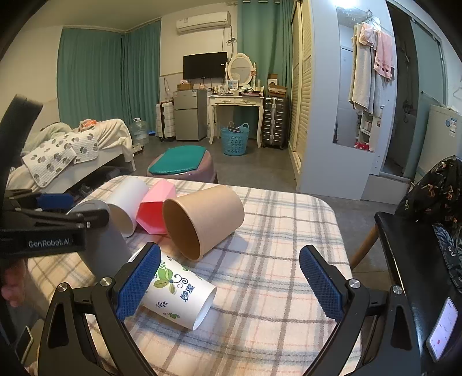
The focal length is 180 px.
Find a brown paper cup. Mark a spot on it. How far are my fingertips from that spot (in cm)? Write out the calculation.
Where the fingertips would meet: at (232, 243), depth ≈ 12.9 cm
Brown paper cup: at (199, 218), depth ≈ 19.5 cm
Ahead = object depth - fingertip depth = 19.5 - 12.9 = 6.6 cm
Right of the fingertips ≈ -3.6 cm
Down from the fingertips ≈ -0.9 cm
Straight-line distance = √(ahead² + right² + down²) = √(6.6² + (-3.6)² + (-0.9)²) = 7.6 cm
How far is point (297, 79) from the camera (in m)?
1.713
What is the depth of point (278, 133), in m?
2.251
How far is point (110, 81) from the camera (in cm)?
235.7
